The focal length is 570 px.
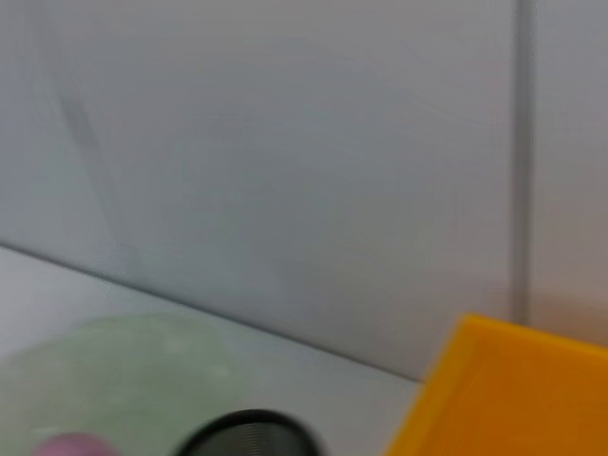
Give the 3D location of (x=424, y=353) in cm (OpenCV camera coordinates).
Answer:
(9.2, 10.0, 46.5)

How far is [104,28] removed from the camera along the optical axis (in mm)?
468

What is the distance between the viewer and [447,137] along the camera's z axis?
1.175ft

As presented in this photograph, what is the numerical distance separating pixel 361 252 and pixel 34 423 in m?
0.290

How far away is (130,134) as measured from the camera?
522mm

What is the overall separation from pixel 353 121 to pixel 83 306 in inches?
16.02

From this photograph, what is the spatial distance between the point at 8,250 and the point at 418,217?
0.616 m

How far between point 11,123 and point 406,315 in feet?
1.536

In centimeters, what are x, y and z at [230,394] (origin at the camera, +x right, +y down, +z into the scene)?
(-6.7, 13.8, 48.1)

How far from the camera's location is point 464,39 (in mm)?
322

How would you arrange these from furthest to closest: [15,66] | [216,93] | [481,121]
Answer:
[15,66] → [216,93] → [481,121]

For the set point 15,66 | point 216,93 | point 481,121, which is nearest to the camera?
point 481,121

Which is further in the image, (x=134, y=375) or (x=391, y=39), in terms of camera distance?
(x=134, y=375)

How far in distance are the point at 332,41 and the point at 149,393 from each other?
0.320m

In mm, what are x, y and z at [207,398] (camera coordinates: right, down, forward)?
(-85, 140, 479)

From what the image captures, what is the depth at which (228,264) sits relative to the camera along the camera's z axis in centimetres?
54.1

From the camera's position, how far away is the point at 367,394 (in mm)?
472

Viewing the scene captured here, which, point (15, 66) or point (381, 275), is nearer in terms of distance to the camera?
point (381, 275)

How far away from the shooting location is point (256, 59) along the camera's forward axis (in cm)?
40.2

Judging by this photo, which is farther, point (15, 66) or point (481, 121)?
point (15, 66)

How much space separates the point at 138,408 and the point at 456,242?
0.291m

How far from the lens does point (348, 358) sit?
514mm

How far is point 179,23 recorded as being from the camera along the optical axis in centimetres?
42.3
